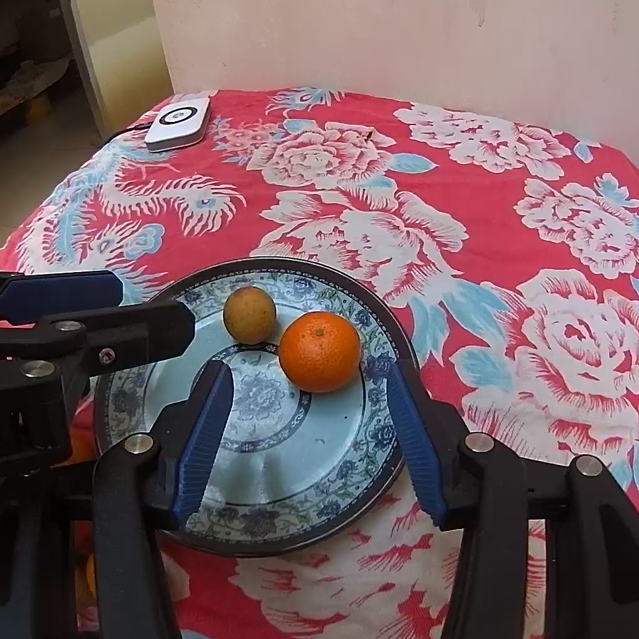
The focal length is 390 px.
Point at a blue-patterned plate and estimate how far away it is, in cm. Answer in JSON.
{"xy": [302, 464], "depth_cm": 14.4}
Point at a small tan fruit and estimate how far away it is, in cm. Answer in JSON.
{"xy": [249, 311], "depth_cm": 17.6}
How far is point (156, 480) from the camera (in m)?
0.07
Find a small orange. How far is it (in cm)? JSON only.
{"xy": [319, 347], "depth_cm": 15.1}
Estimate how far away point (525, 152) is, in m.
0.31
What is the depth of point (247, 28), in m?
0.37
